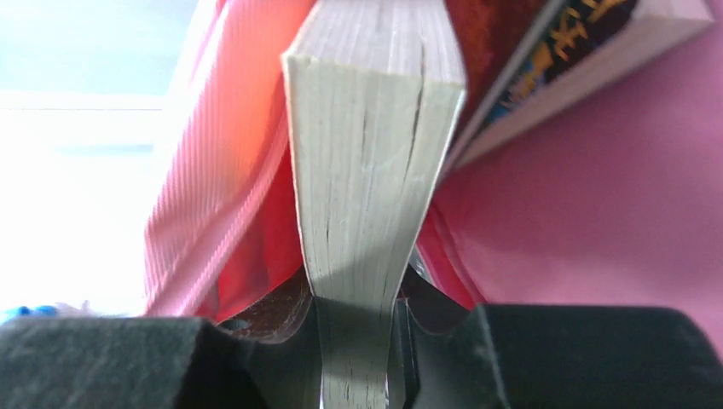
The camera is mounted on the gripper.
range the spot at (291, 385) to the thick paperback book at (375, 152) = 4.3 cm
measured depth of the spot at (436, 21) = 6.5 cm
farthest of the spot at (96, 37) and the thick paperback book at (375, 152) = the spot at (96, 37)
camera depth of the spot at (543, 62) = 14.9 cm
